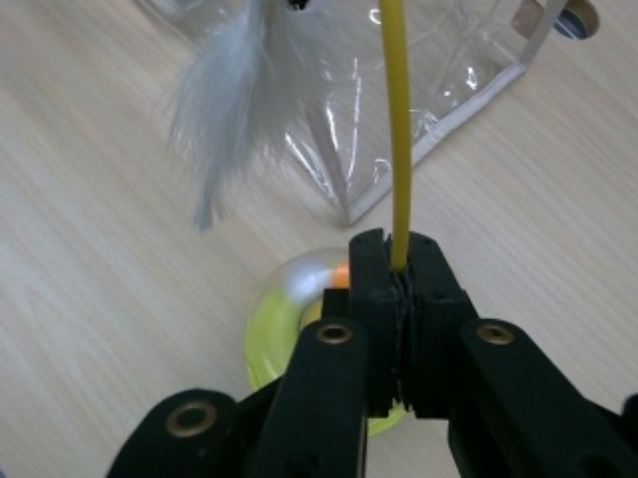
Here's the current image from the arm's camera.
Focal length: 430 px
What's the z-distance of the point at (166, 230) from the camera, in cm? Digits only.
28.5

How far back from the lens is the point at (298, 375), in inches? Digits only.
2.5

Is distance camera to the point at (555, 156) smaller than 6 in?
no

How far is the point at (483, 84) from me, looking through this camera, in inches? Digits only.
12.7

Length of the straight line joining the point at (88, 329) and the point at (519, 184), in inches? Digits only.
11.8

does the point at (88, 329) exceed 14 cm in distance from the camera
yes

